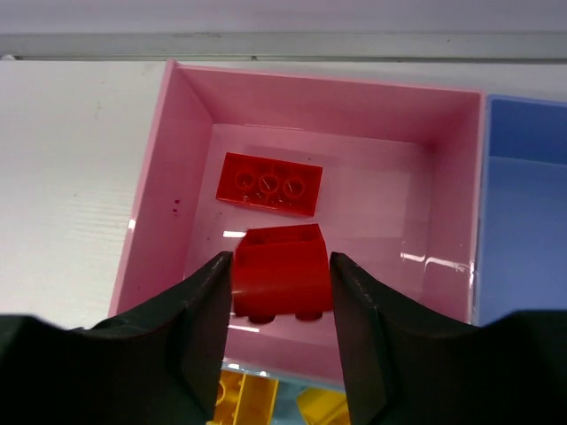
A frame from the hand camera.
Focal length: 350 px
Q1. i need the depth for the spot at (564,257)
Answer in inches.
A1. 8.5

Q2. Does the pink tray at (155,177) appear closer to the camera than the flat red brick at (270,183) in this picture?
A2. yes

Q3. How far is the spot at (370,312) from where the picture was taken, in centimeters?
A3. 8.3

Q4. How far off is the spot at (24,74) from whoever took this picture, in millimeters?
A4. 284

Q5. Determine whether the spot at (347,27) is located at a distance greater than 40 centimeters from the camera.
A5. no

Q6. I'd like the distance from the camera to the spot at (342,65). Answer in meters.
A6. 0.261

